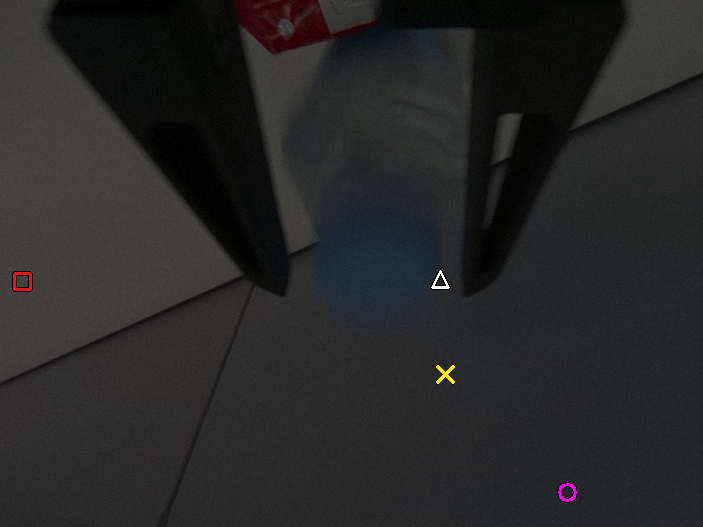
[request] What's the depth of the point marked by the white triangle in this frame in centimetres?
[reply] The point marked by the white triangle sits about 22.9 centimetres away.
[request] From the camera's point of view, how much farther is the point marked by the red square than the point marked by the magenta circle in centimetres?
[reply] Estimated 24.7 centimetres.
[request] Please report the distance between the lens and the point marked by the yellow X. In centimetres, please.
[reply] Its depth is about 20.1 centimetres.
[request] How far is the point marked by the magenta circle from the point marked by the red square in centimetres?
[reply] I get 38.4 centimetres.
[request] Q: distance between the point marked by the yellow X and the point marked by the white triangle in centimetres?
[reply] Roughly 4.6 centimetres.
